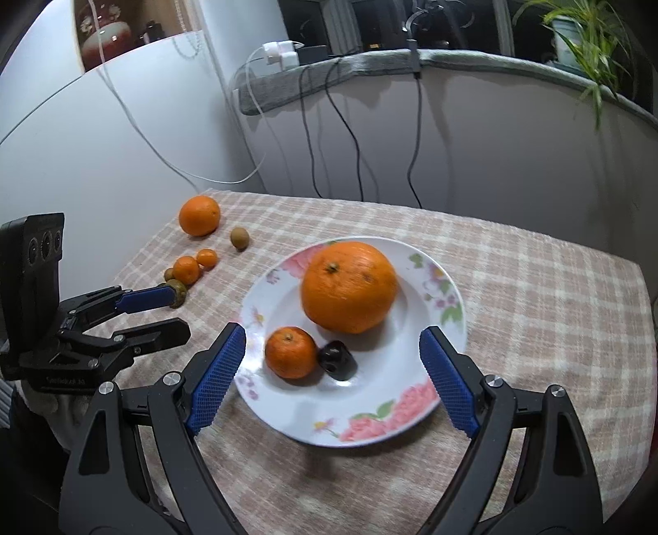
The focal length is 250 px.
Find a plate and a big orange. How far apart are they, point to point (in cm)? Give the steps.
Plate: pixel (389, 394), depth ≈ 14.7 cm
Big orange: pixel (350, 281), depth ≈ 16.5 cm
Offset in the image plane ≈ 7.9 cm
Depth offset = 16.5 − 14.7 = 1.8 cm
Distance = √(offset in the image plane² + depth offset²) = √(7.9² + 1.8²) = 8.1 cm
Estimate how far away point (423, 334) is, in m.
0.11
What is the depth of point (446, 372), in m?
0.08
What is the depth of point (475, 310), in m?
0.19
